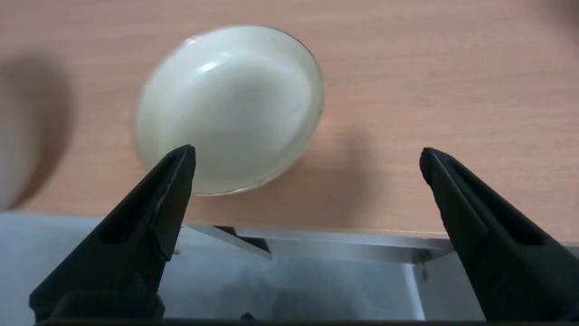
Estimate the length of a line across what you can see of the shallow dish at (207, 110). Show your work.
True size: about 14.4 cm
Edge pixels: (137, 110), (321, 110)
Size in the image = 321 - 137 = 184 px
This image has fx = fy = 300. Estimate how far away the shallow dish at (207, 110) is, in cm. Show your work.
Distance = focal length * true size / size in the image = 300 * 14.4 / 184 = 23.5 cm
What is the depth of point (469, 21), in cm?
23.7
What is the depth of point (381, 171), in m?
0.210
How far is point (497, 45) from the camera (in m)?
0.226
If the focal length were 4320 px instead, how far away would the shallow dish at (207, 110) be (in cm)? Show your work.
Distance = focal length * true size / size in the image = 4320 * 14.4 / 184 = 338.1 cm
